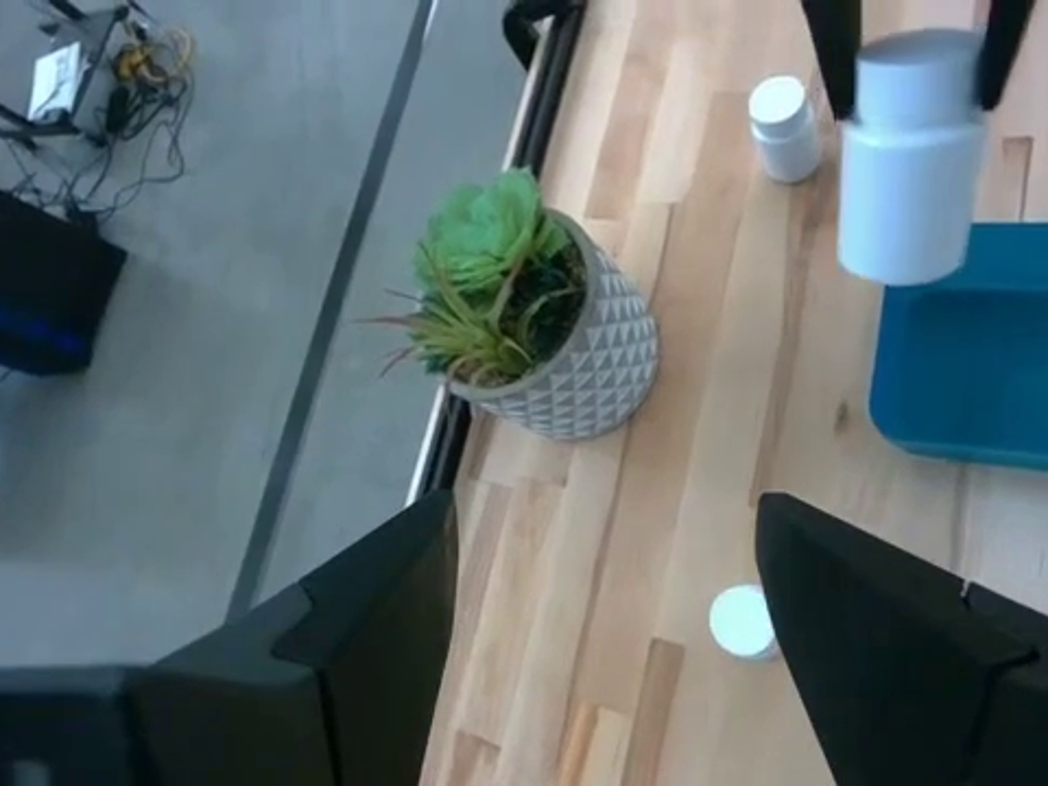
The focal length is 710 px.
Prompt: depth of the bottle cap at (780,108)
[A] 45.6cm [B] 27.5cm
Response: [A]

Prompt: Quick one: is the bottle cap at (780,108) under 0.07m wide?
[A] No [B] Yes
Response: [B]

